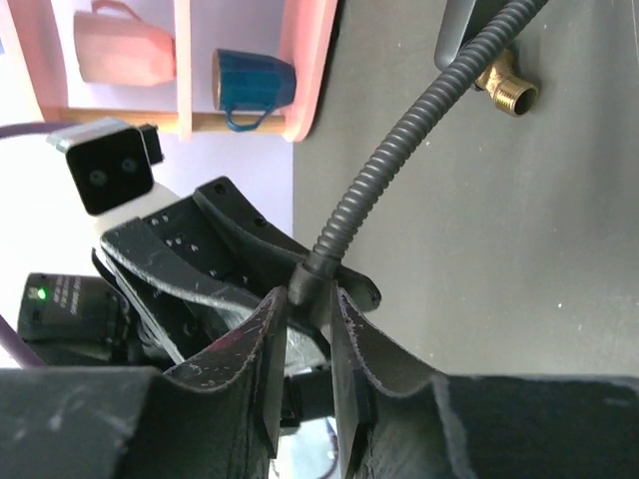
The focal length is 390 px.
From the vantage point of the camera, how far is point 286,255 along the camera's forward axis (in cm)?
19.3

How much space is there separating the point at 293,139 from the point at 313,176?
6.5cm

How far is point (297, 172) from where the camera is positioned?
694 mm

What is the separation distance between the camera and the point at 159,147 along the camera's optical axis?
0.234m

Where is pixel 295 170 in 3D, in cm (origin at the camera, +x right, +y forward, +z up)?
(-4.4, 70.7, 13.1)

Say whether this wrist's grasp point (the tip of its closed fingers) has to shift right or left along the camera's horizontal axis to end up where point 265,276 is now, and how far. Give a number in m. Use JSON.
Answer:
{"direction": "left", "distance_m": 0.026}

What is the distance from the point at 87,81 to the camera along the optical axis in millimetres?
507

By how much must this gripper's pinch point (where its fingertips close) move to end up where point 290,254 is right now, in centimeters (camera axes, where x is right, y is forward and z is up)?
(-1.1, 4.4, 1.4)

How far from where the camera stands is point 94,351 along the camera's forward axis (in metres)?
0.244

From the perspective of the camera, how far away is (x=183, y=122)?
1.681 feet

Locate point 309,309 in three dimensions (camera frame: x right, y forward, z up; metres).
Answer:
(-0.004, 0.154, -0.026)

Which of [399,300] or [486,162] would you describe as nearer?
[486,162]

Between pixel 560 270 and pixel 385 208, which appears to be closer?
pixel 560 270

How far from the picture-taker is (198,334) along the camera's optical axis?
0.192m

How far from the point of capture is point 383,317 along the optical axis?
426 mm

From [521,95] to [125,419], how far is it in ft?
0.846

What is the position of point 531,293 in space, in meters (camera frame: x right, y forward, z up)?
(0.132, 0.242, -0.032)

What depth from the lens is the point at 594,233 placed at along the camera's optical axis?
0.203 meters

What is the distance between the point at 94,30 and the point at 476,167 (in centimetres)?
48.5

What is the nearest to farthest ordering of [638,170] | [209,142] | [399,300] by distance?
[638,170] < [399,300] < [209,142]

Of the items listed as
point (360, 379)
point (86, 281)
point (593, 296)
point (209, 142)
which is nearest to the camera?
point (360, 379)

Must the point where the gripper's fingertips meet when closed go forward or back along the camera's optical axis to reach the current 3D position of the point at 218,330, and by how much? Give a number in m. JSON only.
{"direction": "forward", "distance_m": 0.037}

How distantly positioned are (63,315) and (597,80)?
12.73 inches

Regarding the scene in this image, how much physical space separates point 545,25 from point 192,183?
1.996ft

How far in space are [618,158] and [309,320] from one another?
17.2 centimetres

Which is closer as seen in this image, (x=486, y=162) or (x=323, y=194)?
(x=486, y=162)

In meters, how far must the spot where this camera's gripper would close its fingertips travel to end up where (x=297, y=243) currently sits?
0.054
